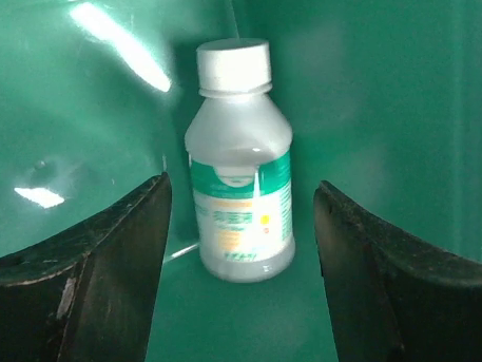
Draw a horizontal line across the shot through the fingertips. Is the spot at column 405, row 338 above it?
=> no
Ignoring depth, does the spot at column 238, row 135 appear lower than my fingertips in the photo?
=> no
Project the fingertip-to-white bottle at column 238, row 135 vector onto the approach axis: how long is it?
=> roughly 1.1 in
